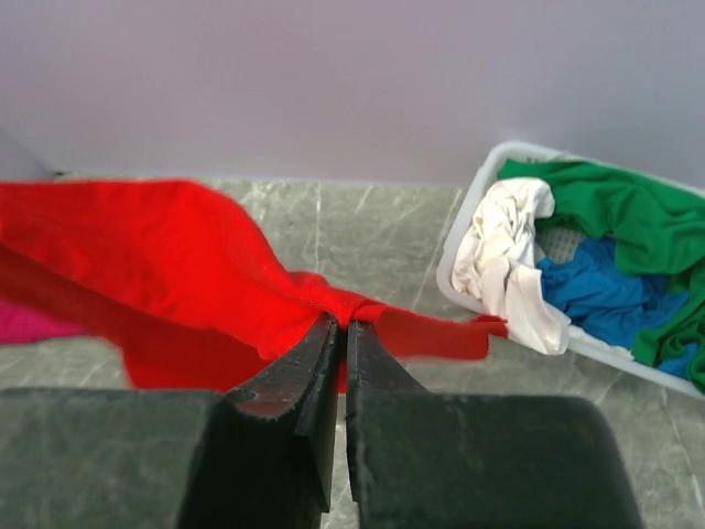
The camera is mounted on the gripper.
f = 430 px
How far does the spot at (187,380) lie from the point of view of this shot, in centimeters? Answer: 20.0
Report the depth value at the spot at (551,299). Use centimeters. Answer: 54.6
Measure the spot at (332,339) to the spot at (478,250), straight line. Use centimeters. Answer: 47.6
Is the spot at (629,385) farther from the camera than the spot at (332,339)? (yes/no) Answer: Yes
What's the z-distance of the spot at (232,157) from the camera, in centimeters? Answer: 74.4
